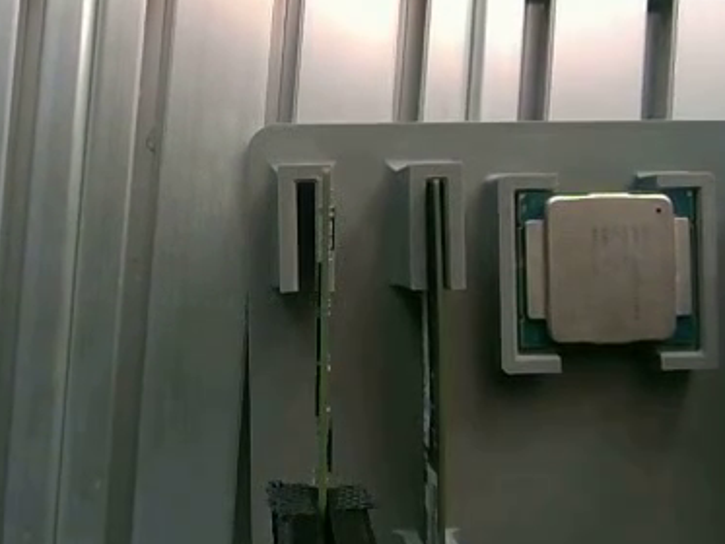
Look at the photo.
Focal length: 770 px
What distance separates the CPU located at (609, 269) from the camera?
About 22.8 centimeters

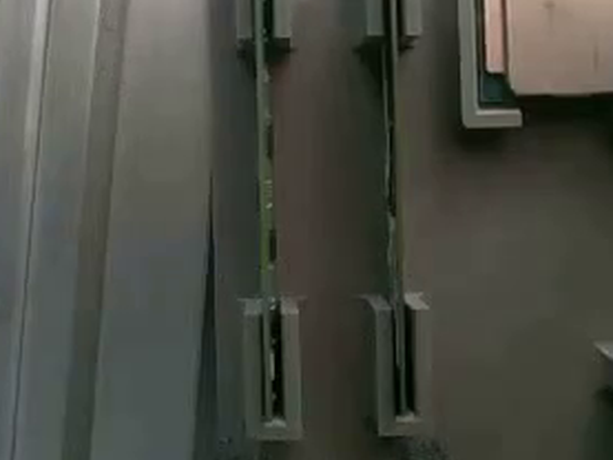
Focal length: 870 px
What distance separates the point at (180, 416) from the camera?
About 29.3 centimeters

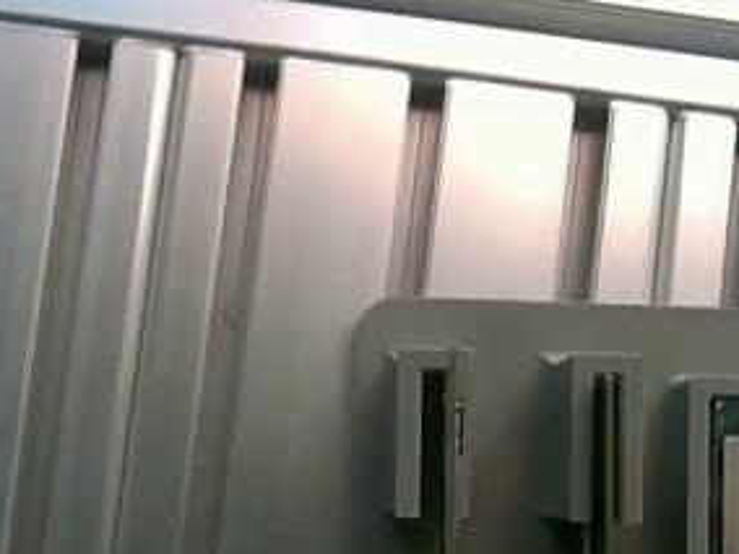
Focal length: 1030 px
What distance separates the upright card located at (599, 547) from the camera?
About 20.3 centimeters

